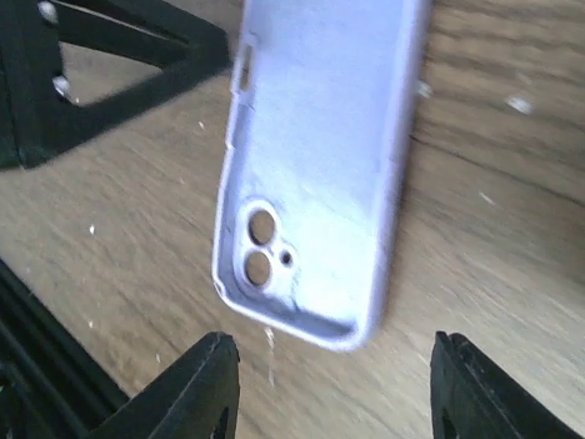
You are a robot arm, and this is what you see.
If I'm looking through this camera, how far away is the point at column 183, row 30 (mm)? Approximately 167 mm.
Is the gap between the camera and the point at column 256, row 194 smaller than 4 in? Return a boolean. false
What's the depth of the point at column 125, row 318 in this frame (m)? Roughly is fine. Close to 0.27 m.
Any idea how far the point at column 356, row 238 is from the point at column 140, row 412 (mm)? I'd say 120 mm.
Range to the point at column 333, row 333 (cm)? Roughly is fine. Roughly 18 cm.
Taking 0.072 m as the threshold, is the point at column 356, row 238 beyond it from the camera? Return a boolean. true
